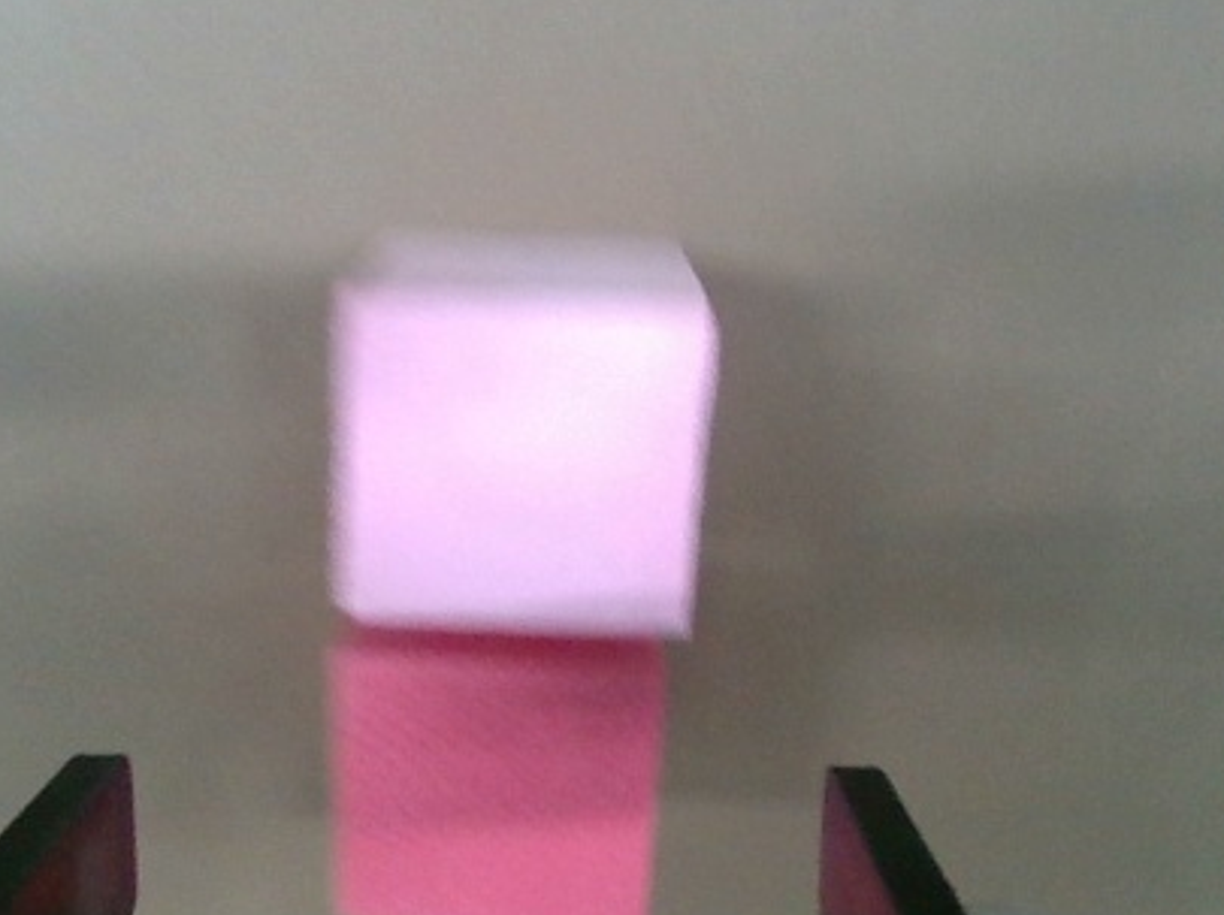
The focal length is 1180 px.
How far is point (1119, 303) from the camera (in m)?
0.254
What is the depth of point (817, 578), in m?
0.272
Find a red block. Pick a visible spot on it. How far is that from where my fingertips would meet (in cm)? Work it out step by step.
Where the fingertips would meet: at (480, 823), depth ≈ 16.4 cm
Red block: at (497, 786), depth ≈ 22.0 cm
Forward = object depth - fingertip depth = 22.0 - 16.4 = 5.6 cm
Right of the fingertips ≈ 0.0 cm
Down from the fingertips ≈ 1.4 cm
Straight-line distance = √(forward² + right² + down²) = √(5.6² + 0.0² + 1.4²) = 5.8 cm
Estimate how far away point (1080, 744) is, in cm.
28.4
